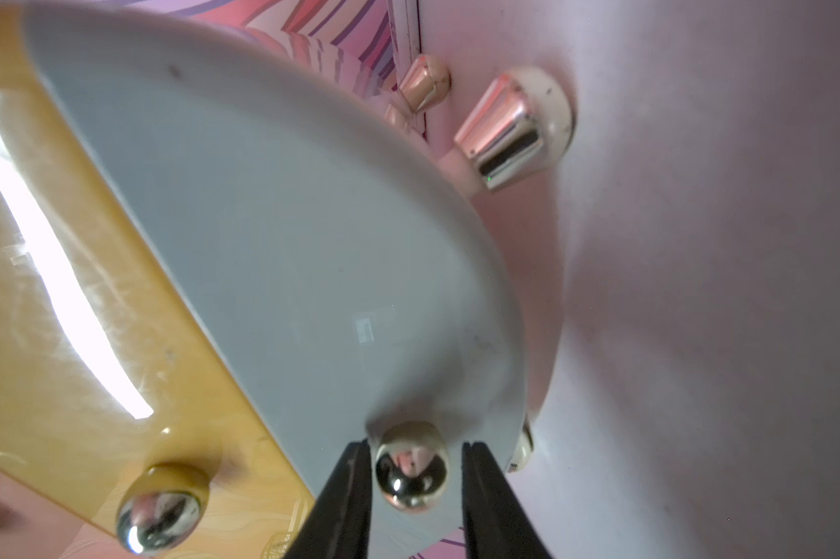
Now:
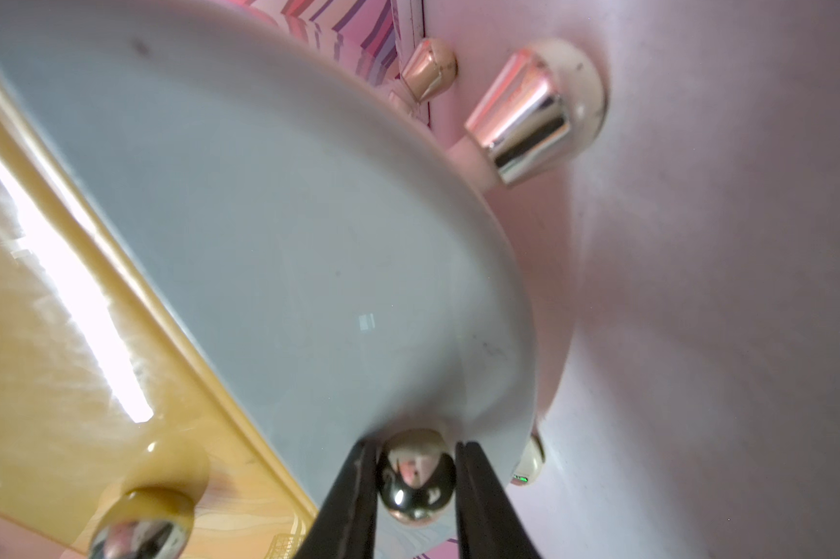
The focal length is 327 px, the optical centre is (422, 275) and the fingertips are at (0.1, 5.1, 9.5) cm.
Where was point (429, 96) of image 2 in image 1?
[424, 107]
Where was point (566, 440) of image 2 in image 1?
[554, 429]
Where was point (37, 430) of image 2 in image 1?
[74, 405]
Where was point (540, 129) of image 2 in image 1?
[517, 143]
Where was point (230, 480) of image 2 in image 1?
[241, 457]
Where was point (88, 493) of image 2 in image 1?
[112, 468]
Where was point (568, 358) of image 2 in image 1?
[558, 355]
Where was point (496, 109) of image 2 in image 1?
[480, 125]
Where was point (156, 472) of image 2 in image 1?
[175, 449]
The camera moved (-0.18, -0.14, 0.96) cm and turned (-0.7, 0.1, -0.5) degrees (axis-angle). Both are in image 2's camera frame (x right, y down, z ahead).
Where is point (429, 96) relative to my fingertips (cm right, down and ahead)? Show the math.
Match in image 1: (424, 107)
Lens distortion: small
Corrected for the turn = (424, 107) rotated by (0.7, -0.1, 0.5) degrees = (425, 102)
Parallax in y = 102 - 96 = 6 px, too small to triangulate
Depth ≈ 20.6 cm
Right of the camera ≈ 0.4 cm
Down from the camera ≈ -10.5 cm
From the fingertips = (right, down, depth) - fingertips = (0.4, -10.5, 20.6) - (0.1, 5.1, 9.5) = (0.3, -15.6, 11.1) cm
Is that point where the fingertips would close? no
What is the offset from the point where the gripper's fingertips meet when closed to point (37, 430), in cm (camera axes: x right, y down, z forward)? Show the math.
Match in image 1: (74, 405)
Lens distortion: small
Corrected for the turn = (74, 405) rotated by (0.7, -0.1, 0.5) degrees = (73, 398)
Parallax in x = 73 - 37 = 36 px
Pixels from centre = 73 - 422 = -349 px
Depth = (focal length * move right - pixels from centre * move ahead) / parallax = (327 * (-0.18) - (-349) * 0.96) / 36 = (-58.86 - (-335.04)) / 36 = 276.18 / 36 = 7.7 cm
Right of the camera ≈ -9.1 cm
Down from the camera ≈ 3.4 cm
From the fingertips = (right, down, depth) - fingertips = (-9.1, 3.4, 7.7) - (0.1, 5.1, 9.5) = (-9.2, -1.7, -1.8) cm
Is that point where the fingertips would close? no
